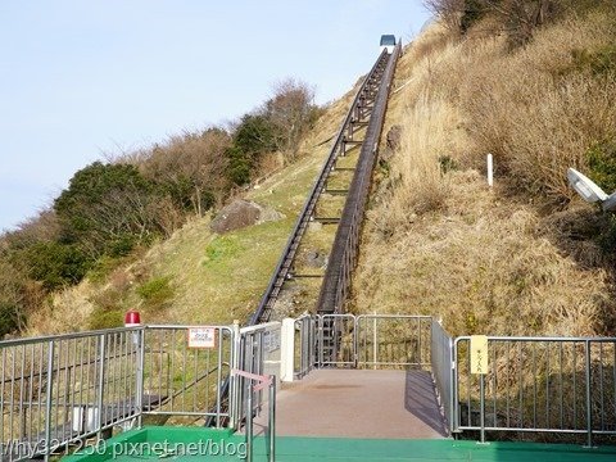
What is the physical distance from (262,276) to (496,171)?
254 inches

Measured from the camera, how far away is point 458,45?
29898mm

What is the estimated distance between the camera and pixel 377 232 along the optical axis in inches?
682

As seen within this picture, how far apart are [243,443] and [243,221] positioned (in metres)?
14.2

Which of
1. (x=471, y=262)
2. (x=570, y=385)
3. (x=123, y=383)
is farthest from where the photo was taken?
(x=471, y=262)

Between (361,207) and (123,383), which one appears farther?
(361,207)

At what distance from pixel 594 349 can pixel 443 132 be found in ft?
34.8

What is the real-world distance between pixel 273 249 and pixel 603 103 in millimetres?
9497

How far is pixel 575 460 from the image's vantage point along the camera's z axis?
6.95 meters

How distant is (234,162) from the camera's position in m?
34.3

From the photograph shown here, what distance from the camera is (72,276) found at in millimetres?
27447

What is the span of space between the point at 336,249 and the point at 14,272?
597 inches

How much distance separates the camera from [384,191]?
19220 mm

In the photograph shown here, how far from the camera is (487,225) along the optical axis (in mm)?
14388

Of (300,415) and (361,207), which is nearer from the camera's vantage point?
(300,415)

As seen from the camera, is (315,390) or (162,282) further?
(162,282)

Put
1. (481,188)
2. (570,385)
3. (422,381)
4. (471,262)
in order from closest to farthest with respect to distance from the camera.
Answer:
(570,385), (422,381), (471,262), (481,188)

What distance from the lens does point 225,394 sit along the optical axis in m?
10.6

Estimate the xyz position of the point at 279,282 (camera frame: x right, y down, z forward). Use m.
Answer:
(-0.67, 1.21, 16.18)

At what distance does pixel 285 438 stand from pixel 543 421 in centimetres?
392

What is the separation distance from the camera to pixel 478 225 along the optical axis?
1453 cm

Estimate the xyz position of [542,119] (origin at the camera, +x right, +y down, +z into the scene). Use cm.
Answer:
(480, -228, 1397)

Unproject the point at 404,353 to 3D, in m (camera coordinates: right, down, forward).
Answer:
(1.84, 2.33, 13.09)
